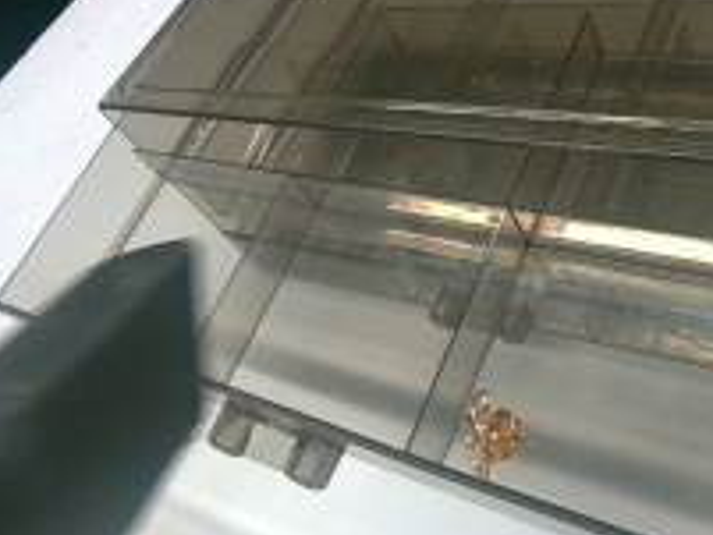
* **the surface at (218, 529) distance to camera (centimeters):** 28
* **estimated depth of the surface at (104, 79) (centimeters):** 49
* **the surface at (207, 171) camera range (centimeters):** 26
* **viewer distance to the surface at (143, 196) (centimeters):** 28
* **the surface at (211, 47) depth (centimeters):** 27
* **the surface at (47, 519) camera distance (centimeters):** 7
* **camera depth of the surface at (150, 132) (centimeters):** 26
